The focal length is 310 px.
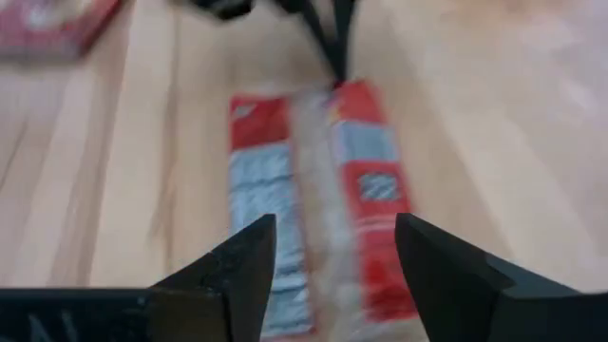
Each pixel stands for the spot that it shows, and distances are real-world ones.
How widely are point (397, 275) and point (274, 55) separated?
193 millimetres

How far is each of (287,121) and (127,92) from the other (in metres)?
0.14

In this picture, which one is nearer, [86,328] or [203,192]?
[86,328]

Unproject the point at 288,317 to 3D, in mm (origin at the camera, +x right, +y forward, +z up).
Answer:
(-9, 150, -72)

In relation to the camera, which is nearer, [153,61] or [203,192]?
[203,192]

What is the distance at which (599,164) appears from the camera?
18.6 centimetres

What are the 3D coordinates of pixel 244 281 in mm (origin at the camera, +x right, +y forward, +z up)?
(-14, 68, -24)

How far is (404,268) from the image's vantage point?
0.10 metres

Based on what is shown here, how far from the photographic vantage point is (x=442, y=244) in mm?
78

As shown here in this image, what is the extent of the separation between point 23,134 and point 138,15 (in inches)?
5.84

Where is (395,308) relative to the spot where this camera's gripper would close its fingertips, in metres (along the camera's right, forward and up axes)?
(0.032, 0.036, -0.046)

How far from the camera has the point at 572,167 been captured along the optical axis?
0.610 ft

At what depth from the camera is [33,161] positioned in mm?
213

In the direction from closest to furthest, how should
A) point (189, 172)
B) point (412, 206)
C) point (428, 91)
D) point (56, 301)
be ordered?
point (56, 301)
point (412, 206)
point (189, 172)
point (428, 91)

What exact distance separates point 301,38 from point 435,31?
4.45 inches

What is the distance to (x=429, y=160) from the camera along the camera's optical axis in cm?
19.5

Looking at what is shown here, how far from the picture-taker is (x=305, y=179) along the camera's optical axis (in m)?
0.19

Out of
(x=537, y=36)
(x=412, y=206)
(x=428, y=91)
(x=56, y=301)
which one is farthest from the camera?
(x=537, y=36)

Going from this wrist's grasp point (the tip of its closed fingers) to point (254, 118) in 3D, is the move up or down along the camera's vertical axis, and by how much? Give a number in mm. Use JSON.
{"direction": "up", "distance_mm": 56}

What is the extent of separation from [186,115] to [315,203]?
119mm

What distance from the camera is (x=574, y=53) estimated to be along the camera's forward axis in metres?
0.23

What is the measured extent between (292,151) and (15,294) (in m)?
0.17

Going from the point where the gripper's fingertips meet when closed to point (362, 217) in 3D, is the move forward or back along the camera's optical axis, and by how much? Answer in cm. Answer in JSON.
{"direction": "forward", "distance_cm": 5.5}

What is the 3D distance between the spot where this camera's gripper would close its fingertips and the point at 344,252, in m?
0.07

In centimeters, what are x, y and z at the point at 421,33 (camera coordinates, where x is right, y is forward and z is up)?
(9.7, 25.5, 11.6)

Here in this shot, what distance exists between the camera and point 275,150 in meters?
0.20

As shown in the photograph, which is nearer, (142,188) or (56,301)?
(56,301)
